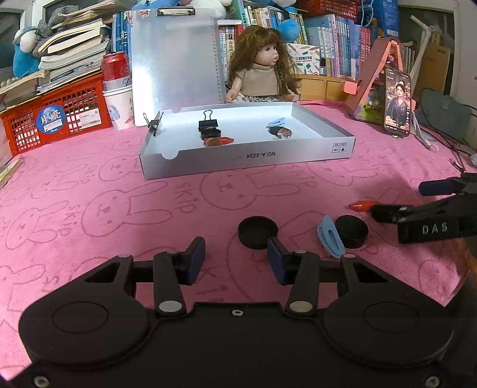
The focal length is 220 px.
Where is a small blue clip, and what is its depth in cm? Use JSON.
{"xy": [327, 231], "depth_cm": 17.3}
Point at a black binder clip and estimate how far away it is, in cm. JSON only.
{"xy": [207, 127], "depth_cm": 38.4}
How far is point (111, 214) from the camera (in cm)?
20.8
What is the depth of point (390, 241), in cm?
17.2
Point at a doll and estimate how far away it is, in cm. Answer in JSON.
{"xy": [261, 70], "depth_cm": 49.0}
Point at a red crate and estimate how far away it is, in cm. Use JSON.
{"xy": [83, 95], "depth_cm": 42.7}
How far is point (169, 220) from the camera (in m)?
0.203
